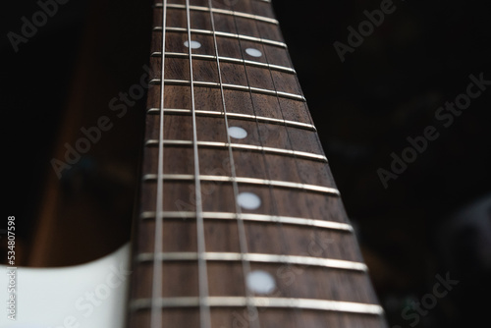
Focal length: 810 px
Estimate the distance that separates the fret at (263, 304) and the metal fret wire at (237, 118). 6.6 centimetres.
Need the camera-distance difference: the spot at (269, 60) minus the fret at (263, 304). 8.4 centimetres.
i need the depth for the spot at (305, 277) 19.3 centimetres.
